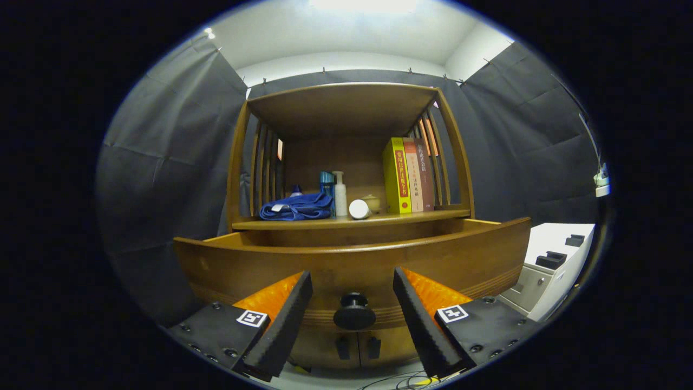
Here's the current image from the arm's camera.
lens-to-blue cloth at <296, 207> distance: 17.5 inches
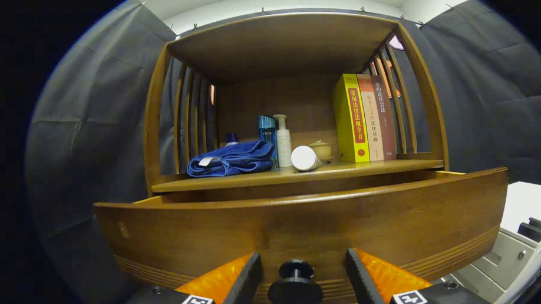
lens-to-drawer at <299, 228> distance: 5.5 inches
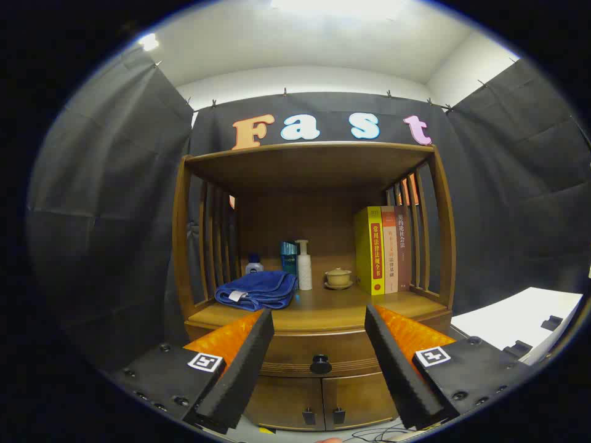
lens-to-yellow book at <370, 249> distance: 20.7 inches
